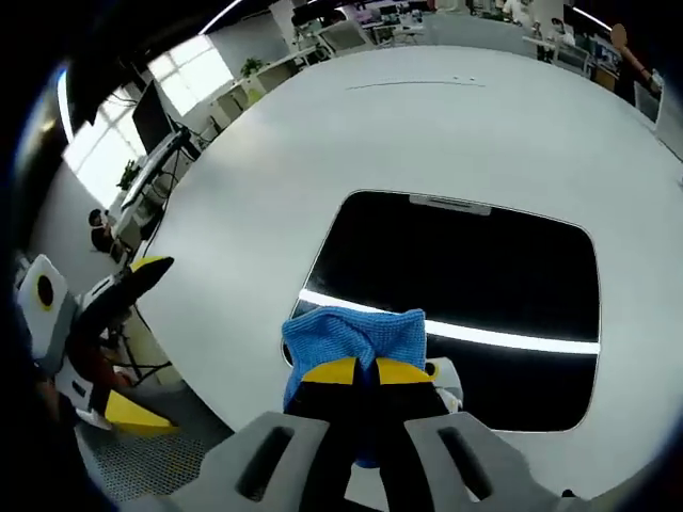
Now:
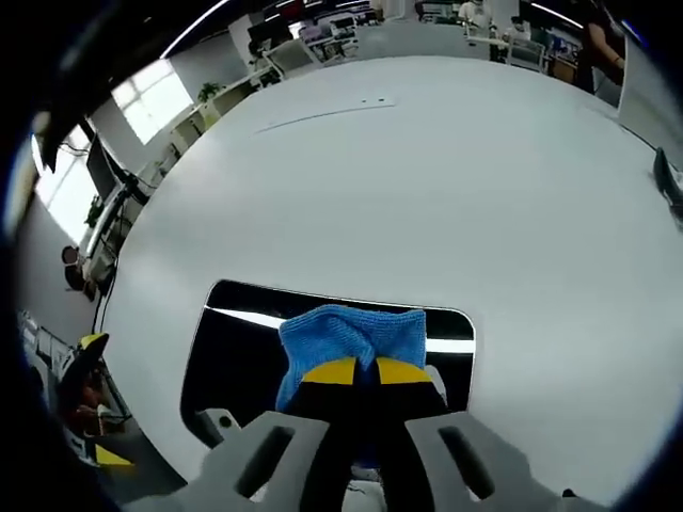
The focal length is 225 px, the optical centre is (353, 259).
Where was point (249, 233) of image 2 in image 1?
[381, 157]
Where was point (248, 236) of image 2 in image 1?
[381, 160]
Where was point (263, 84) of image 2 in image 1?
[309, 63]
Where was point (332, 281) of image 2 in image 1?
[486, 197]
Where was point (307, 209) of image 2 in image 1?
[442, 146]
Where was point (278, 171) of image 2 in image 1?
[393, 117]
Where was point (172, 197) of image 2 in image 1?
[246, 140]
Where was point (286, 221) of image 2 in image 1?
[424, 152]
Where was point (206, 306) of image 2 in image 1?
[340, 216]
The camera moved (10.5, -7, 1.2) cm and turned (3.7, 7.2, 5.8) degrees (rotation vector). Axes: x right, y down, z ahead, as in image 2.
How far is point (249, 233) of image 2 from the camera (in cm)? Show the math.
Match in image 1: (381, 157)
Lens distortion: too large to triangulate
Estimated depth ≈ 22.5 cm
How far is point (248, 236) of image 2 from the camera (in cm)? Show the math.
Match in image 1: (381, 160)
Lens distortion: too large to triangulate
Estimated depth ≈ 22.2 cm
